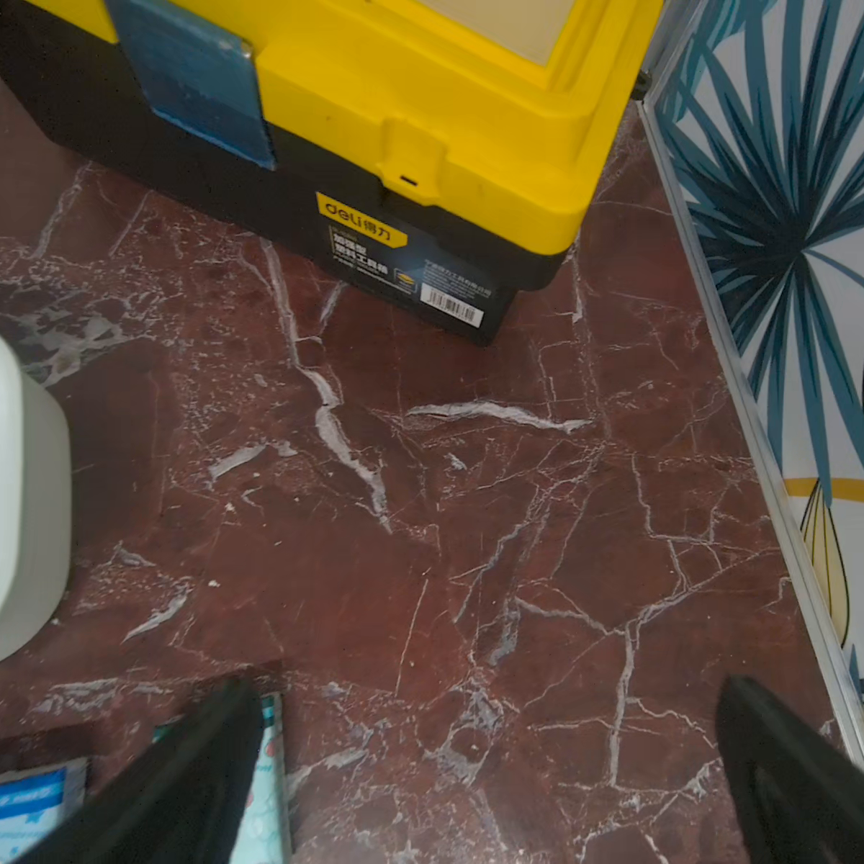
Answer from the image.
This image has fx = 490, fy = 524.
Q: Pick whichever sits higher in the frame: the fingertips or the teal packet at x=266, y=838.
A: the fingertips
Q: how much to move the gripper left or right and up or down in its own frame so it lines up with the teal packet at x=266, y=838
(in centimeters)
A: left: 10.2 cm, down: 17.0 cm
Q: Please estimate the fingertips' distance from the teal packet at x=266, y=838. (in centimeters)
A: 20.6 cm
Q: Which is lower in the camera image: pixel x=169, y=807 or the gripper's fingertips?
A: pixel x=169, y=807
